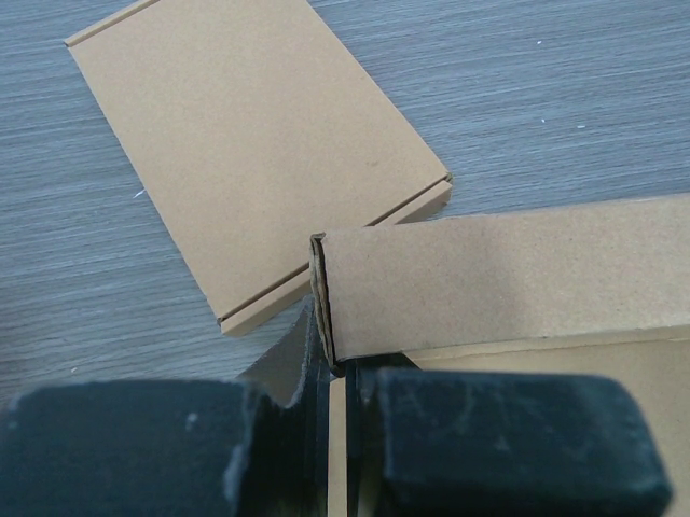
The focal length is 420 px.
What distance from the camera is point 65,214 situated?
247mm

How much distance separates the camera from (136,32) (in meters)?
0.243

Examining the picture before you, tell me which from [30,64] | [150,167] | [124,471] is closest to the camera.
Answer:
[124,471]

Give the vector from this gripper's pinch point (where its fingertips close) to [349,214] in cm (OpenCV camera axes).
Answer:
(0.5, -4.0, 5.3)

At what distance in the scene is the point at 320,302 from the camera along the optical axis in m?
0.097

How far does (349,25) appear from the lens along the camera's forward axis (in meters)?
0.276

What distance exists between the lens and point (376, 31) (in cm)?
27.3

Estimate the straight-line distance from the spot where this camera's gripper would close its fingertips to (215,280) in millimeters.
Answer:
75

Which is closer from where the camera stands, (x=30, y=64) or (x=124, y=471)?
(x=124, y=471)

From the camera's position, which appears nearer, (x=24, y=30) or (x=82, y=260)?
(x=82, y=260)

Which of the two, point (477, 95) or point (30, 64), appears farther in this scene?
point (30, 64)

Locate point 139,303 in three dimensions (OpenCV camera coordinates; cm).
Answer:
(-11.2, 2.3, 22.8)

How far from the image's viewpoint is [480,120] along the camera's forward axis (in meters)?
0.250

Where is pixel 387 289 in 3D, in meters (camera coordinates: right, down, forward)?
(0.009, 0.006, 0.096)

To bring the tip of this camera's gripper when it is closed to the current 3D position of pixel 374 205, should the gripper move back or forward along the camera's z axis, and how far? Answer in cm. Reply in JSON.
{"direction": "forward", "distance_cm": 5.4}

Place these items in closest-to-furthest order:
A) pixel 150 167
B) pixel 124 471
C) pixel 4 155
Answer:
pixel 124 471 < pixel 150 167 < pixel 4 155

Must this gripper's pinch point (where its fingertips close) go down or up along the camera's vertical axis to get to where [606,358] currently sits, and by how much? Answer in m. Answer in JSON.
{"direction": "down", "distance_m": 0.029}

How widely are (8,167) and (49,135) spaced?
0.031m

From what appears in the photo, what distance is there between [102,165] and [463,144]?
0.710ft

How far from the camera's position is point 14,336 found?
0.226 meters

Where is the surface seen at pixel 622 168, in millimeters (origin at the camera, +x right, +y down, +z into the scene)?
(155, -52, 236)

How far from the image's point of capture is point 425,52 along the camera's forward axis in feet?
0.874

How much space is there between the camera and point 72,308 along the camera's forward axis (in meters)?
0.229

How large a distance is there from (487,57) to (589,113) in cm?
7.0

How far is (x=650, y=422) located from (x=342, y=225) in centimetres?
16.9

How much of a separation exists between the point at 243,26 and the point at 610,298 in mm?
236

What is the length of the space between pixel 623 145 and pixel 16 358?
1.165 ft
